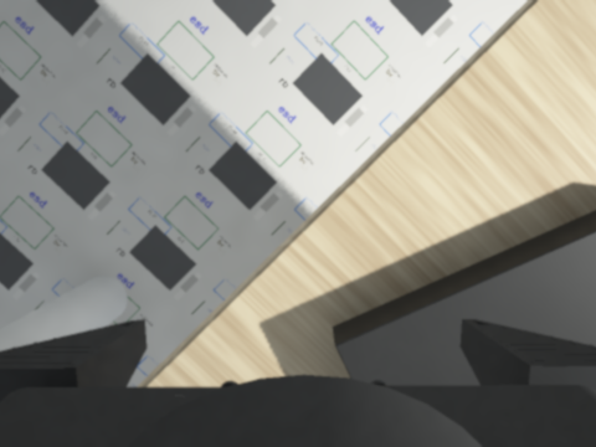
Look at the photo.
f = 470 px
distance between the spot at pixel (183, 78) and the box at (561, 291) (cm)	76.5
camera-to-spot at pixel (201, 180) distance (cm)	88.1
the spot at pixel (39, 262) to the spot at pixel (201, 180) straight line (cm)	35.8
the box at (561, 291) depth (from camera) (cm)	24.9
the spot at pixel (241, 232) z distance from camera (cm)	89.3
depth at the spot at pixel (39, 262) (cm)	91.1
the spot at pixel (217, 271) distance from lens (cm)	90.5
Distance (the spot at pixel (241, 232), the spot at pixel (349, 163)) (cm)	24.4
